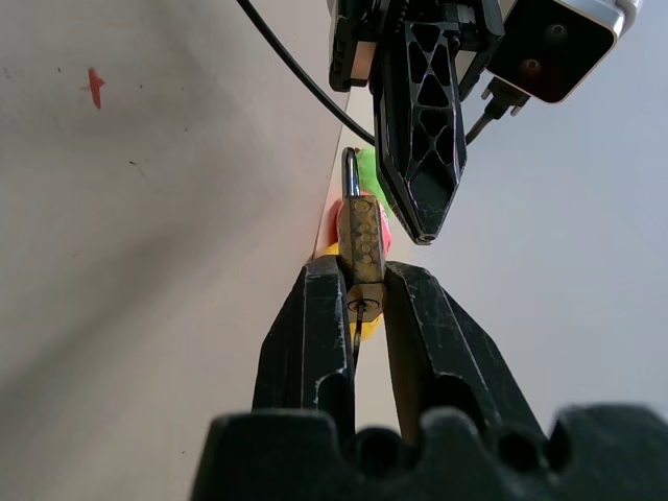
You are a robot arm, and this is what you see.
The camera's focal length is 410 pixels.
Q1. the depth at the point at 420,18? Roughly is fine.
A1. approximately 0.14 meters

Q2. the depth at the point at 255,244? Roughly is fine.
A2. approximately 0.28 meters

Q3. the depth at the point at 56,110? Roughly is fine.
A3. approximately 0.15 meters

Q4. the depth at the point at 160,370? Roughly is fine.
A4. approximately 0.19 meters

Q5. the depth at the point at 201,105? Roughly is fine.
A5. approximately 0.24 meters

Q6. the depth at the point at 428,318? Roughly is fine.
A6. approximately 0.07 meters

